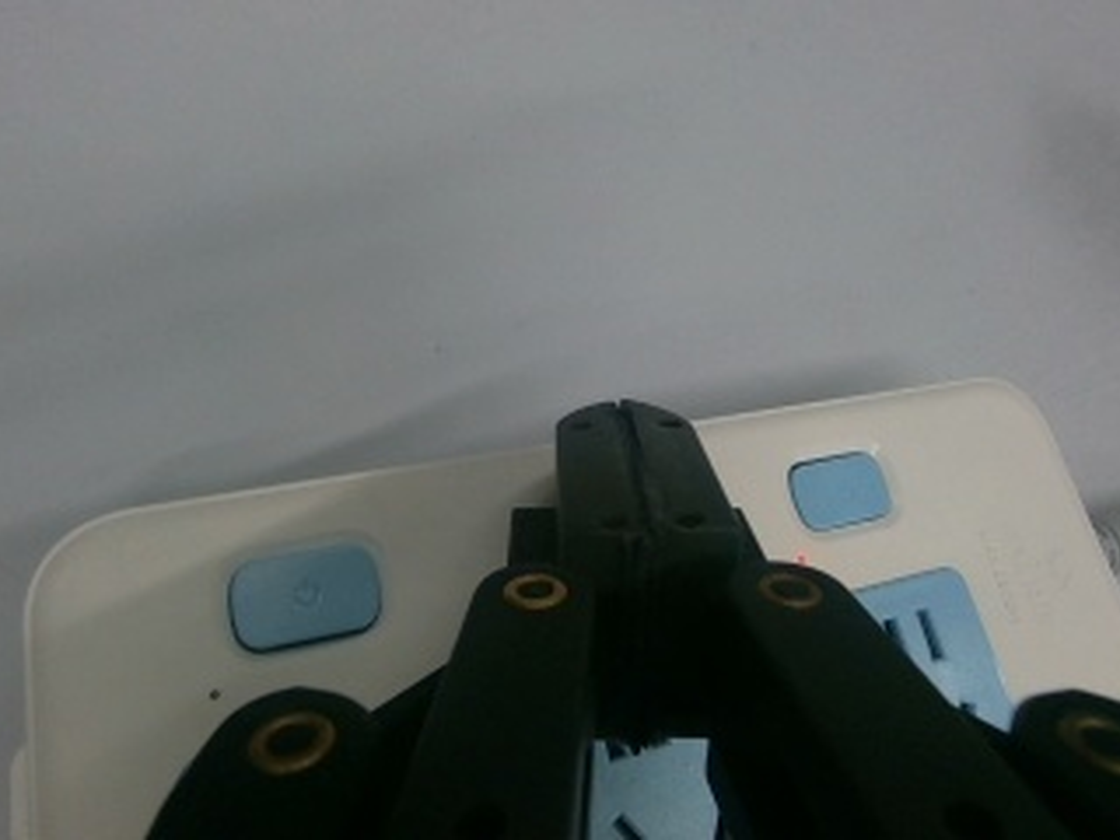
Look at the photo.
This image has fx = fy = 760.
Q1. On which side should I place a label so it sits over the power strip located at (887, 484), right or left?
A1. right

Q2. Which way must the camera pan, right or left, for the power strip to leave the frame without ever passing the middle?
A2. left

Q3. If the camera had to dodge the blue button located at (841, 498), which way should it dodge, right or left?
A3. left

